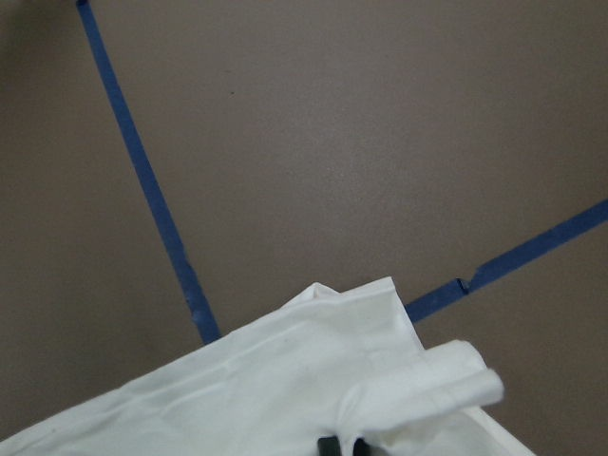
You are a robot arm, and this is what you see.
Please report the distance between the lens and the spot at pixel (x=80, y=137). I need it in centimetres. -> approx. 29.9 cm
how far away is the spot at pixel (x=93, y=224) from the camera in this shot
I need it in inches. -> approx. 10.5 in
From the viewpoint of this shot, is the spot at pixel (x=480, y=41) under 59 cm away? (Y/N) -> Y
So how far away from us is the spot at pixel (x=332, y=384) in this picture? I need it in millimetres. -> approx. 201 mm
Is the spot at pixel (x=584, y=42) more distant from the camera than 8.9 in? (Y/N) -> Y
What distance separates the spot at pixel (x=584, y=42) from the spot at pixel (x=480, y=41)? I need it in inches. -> approx. 2.6 in
